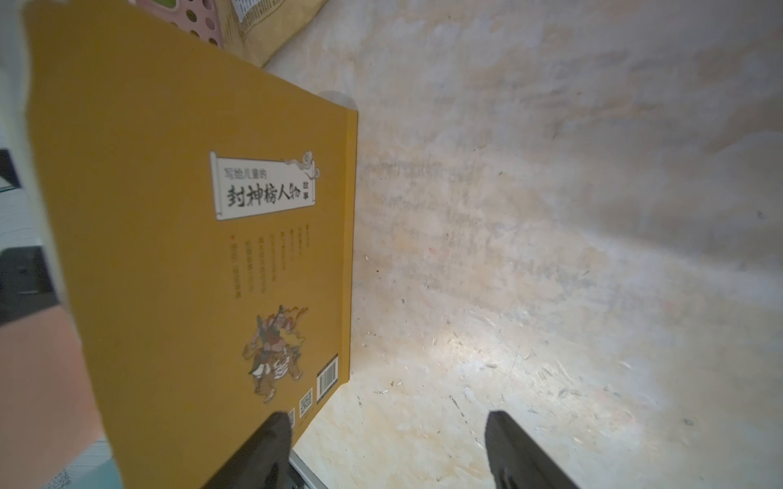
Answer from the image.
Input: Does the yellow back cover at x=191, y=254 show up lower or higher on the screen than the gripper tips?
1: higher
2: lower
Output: 1
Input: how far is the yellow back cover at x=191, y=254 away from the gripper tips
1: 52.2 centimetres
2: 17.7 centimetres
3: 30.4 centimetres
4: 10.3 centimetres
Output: 4
